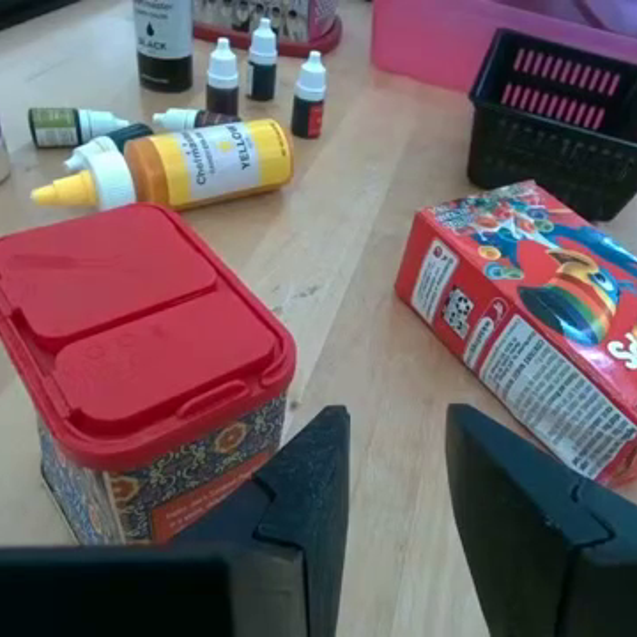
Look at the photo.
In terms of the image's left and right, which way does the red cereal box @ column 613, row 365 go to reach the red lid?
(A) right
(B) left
(B) left
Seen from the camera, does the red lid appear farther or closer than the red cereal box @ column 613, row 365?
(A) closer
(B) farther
(A) closer
